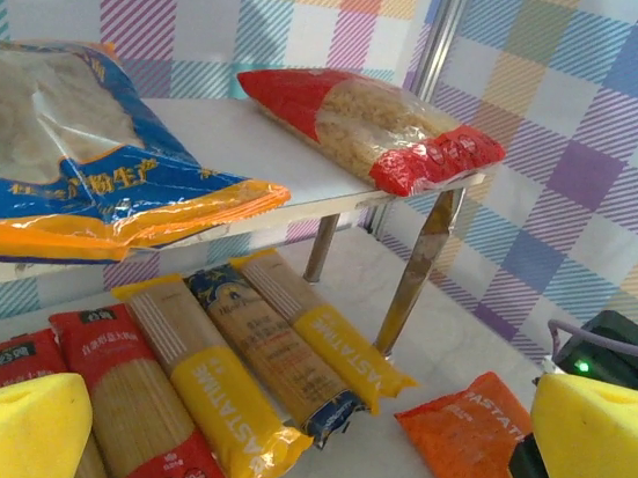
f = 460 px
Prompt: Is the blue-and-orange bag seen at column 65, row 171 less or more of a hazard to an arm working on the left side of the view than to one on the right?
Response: More.

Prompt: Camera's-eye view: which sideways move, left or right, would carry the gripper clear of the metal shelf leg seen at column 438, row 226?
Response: Left.

